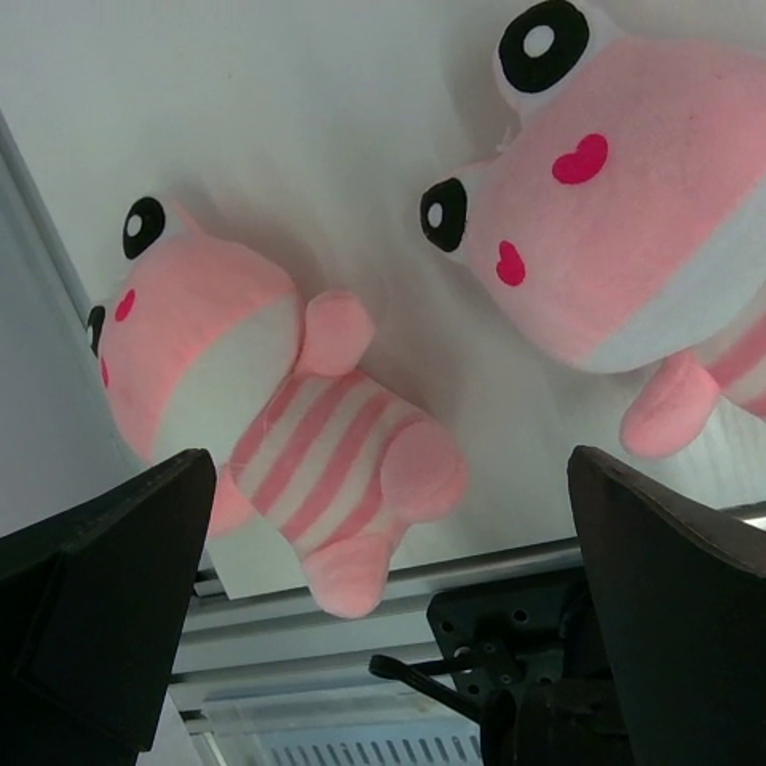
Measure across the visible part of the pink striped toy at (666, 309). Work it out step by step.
Physical span: about 12.8 cm
Edges: (630, 451), (733, 50)
Apparent span = sqrt((733 - 630)^2 + (451 - 50)^2) = 414 px
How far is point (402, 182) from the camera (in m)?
0.28
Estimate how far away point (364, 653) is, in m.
0.36
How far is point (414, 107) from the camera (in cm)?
26.7
